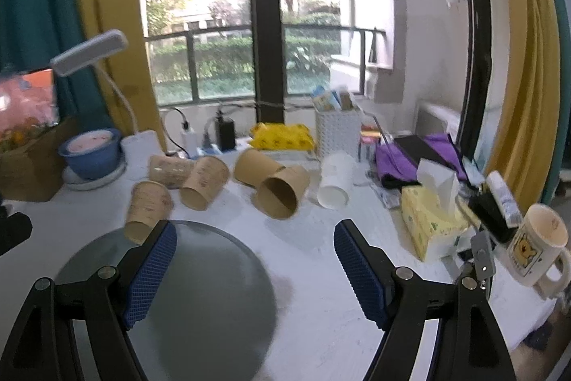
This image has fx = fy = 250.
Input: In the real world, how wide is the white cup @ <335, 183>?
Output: Roughly 5.5 cm.
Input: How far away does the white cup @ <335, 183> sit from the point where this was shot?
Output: 37.3 cm from the camera.
